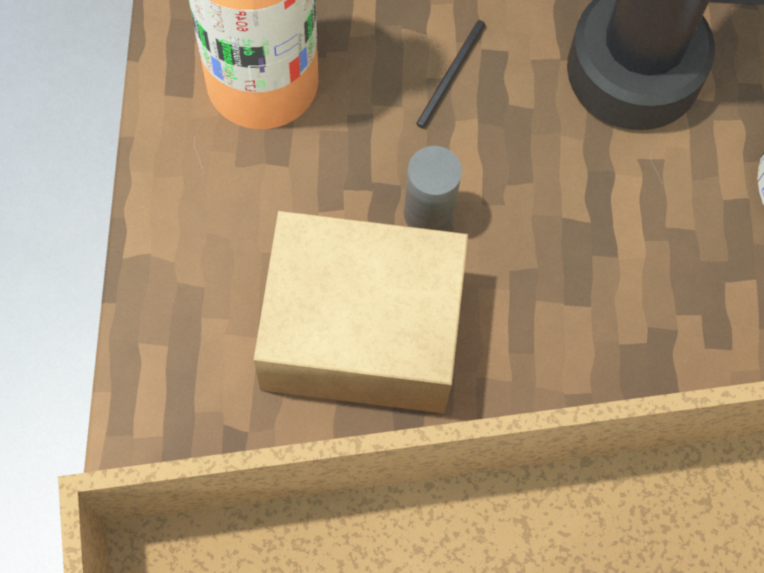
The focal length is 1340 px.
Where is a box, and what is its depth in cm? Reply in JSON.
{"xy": [361, 312], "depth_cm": 62.0}
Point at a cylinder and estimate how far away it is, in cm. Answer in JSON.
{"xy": [432, 189], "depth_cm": 64.2}
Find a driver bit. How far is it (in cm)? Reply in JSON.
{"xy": [451, 74], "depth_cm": 71.7}
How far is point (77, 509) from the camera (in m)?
0.560
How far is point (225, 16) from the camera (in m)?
0.607
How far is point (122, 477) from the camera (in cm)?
56.5
